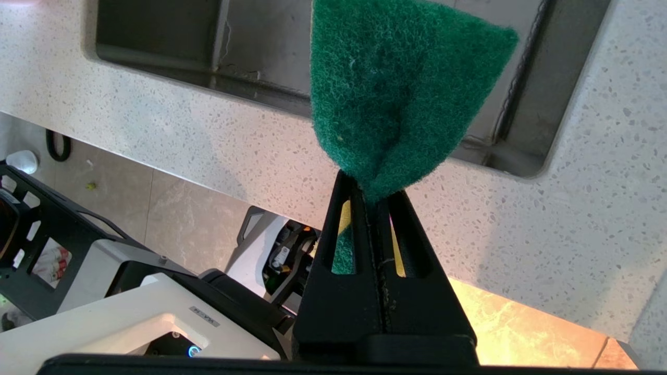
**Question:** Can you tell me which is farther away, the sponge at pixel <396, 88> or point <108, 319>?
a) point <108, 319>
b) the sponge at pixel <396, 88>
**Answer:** a) point <108, 319>

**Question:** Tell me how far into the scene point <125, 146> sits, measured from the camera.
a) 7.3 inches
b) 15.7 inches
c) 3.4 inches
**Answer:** b) 15.7 inches

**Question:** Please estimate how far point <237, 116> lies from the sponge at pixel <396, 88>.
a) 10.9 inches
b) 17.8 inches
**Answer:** a) 10.9 inches

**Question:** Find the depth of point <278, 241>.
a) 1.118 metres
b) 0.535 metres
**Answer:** a) 1.118 metres

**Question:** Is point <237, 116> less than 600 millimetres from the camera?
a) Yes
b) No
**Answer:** a) Yes

